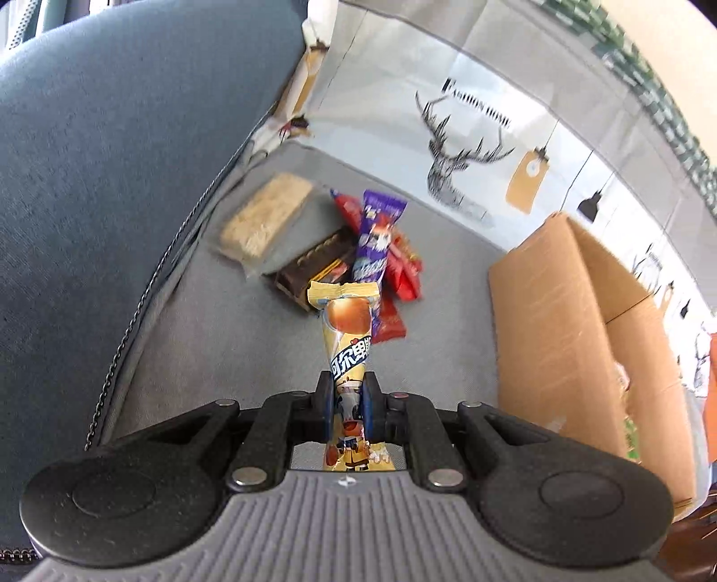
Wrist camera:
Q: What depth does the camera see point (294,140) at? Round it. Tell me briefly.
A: Looks like 15 inches.
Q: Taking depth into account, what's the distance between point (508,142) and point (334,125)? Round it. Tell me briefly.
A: approx 12 inches
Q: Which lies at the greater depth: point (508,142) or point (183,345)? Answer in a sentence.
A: Point (508,142) sits farther back.
